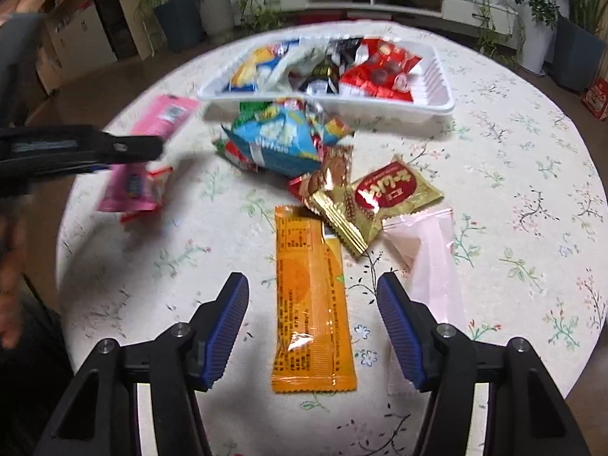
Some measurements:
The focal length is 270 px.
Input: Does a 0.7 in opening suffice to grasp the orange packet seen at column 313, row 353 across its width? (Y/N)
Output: N
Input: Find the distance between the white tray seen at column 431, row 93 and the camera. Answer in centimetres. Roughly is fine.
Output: Its depth is about 26 cm.
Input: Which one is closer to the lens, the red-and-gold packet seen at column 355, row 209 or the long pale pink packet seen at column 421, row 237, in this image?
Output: The long pale pink packet is the nearer one.
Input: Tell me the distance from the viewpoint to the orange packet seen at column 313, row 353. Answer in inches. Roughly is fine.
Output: Around 5 in.
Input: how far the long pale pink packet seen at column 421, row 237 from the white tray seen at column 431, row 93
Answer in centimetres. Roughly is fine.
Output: Straight line: 20 cm.
